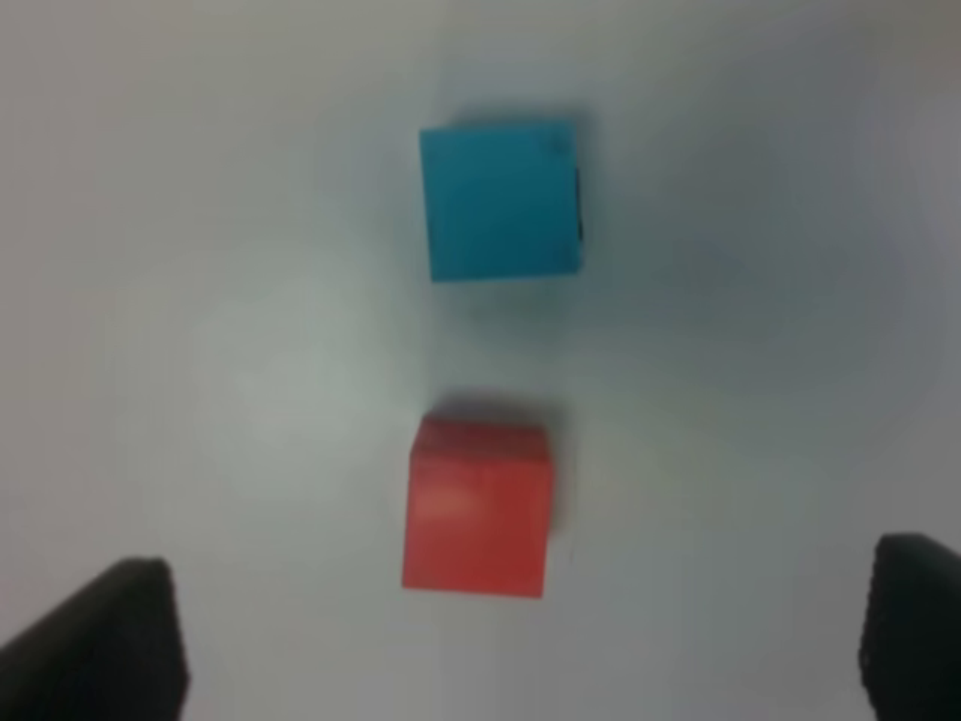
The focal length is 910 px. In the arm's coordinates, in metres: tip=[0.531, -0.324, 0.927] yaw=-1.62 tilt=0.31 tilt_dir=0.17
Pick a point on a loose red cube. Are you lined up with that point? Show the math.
Loose red cube: at (476, 508)
Where the gripper would land: (508, 406)
Offset right in the image ≈ -0.009 m
Offset up in the image ≈ -0.023 m
Image right, in the arm's axes = (cos(yaw), sin(yaw)) = (cos(-1.62), sin(-1.62)) = (-0.049, -0.999)
Image up, in the arm's axes = (-sin(yaw), cos(yaw)) = (0.999, -0.049)
Move = offset right · image right + offset up · image up = -0.009 · (-0.049, -0.999) + (-0.023) · (0.999, -0.049) = (-0.023, 0.010) m
New position = tip + move = (0.531, -0.324) + (-0.023, 0.010) = (0.508, -0.314) m
Distance to move = √((-0.023)² + 0.010²) = 0.025 m
Lined up (within 0.02 m)? 0.025 ≥ 0.02, so no
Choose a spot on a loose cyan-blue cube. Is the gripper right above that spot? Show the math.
Loose cyan-blue cube: at (502, 200)
Where the gripper would land: (508, 406)
Offset right in the image ≈ -0.003 m
Offset up in the image ≈ 0.060 m
Image right, in the arm's axes = (cos(yaw), sin(yaw)) = (cos(-1.62), sin(-1.62)) = (-0.049, -0.999)
Image up, in the arm's axes = (-sin(yaw), cos(yaw)) = (0.999, -0.049)
Move = offset right · image right + offset up · image up = -0.003 · (-0.049, -0.999) + 0.060 · (0.999, -0.049) = (0.060, 0.000) m
New position = tip + move = (0.531, -0.324) + (0.060, 0.000) = (0.591, -0.324) m
Distance to move = √(0.060² + 0.000²) = 0.060 m
Lined up (within 0.02 m)? 0.060 ≥ 0.02, so no
